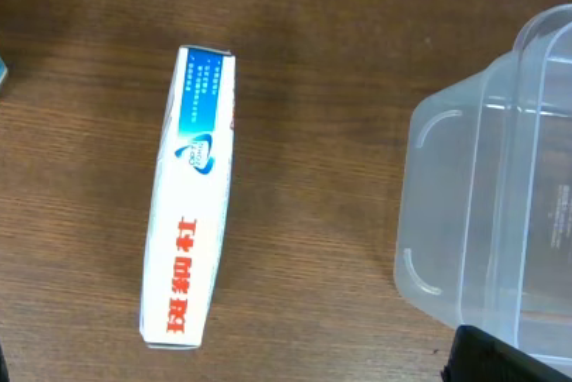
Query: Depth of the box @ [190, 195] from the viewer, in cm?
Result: Roughly 18.7 cm
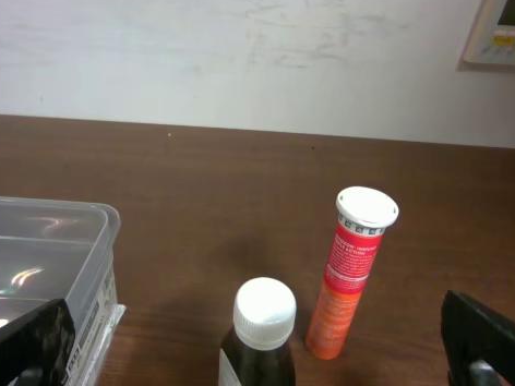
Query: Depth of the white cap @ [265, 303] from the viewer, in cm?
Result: Roughly 16.4 cm
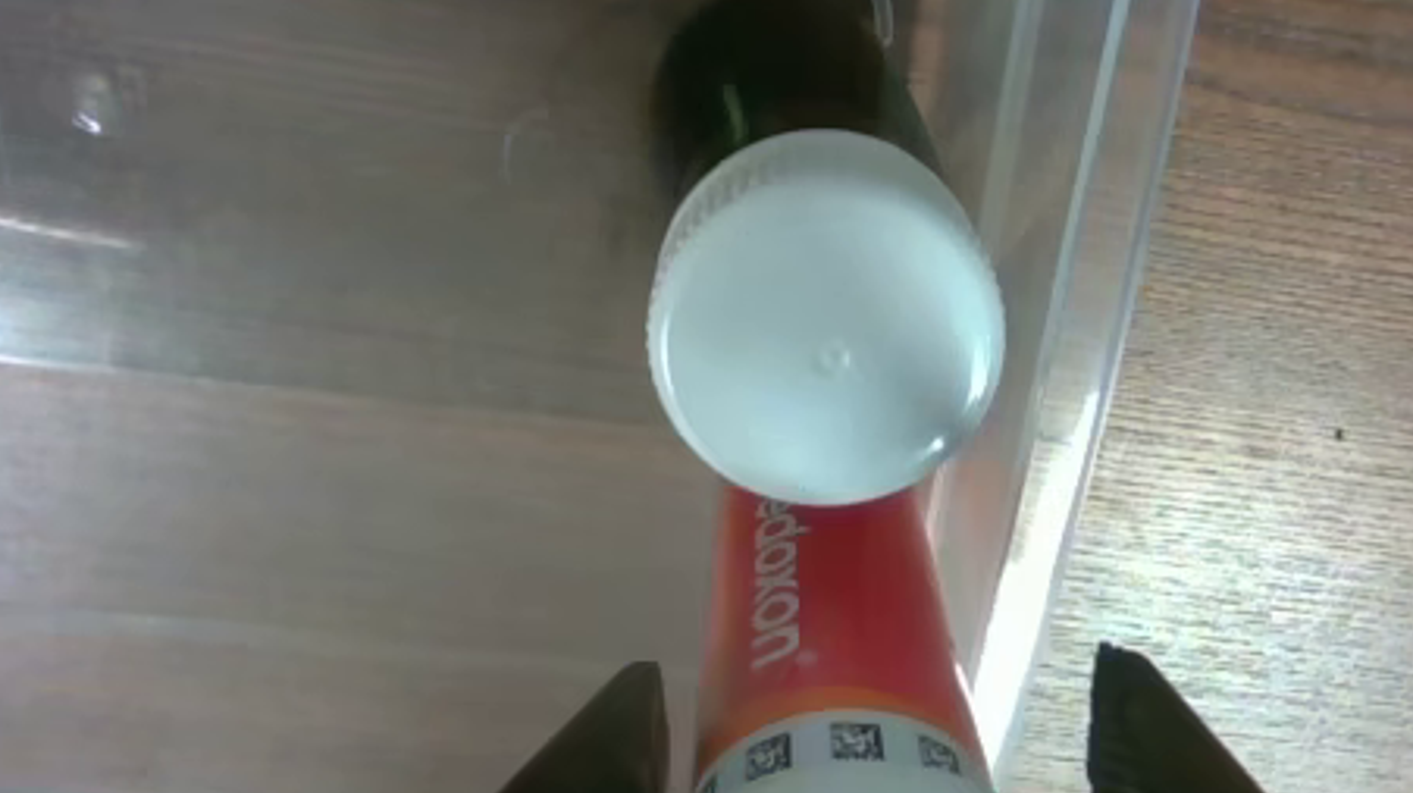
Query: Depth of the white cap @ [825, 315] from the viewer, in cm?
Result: Roughly 8.0 cm
